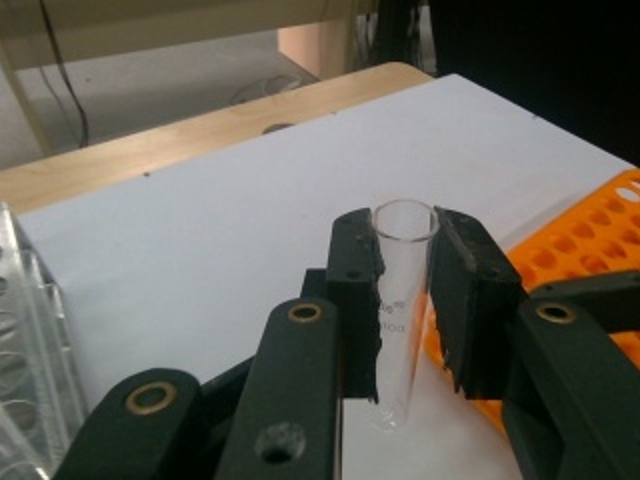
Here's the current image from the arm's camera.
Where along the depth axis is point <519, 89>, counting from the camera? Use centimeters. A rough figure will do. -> 113
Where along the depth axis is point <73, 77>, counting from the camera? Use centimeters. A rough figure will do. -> 199
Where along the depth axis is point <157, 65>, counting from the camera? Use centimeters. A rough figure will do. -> 208
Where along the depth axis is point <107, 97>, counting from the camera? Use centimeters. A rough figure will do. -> 185
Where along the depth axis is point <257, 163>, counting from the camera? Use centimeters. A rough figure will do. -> 40
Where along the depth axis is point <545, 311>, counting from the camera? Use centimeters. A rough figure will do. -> 7
